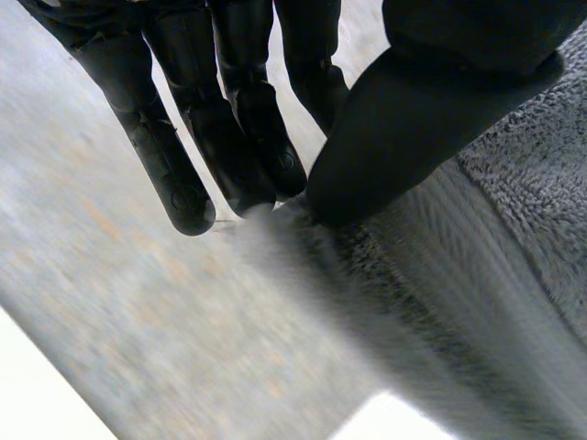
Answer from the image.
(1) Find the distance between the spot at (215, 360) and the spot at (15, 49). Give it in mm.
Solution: 677 millimeters
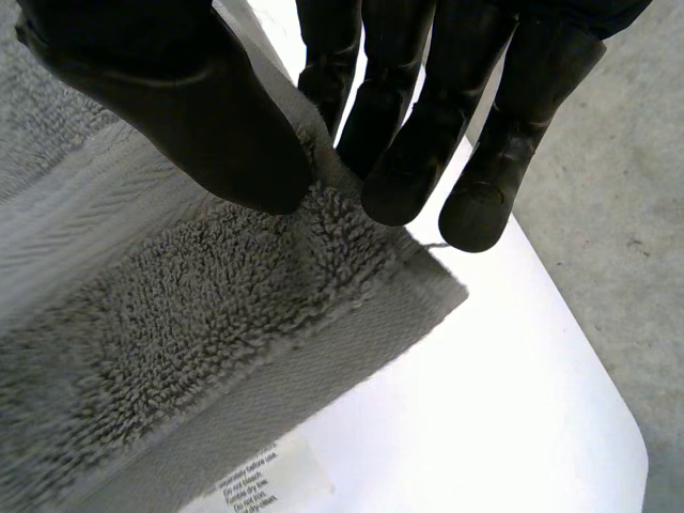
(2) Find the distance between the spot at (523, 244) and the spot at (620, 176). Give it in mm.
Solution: 137 millimeters
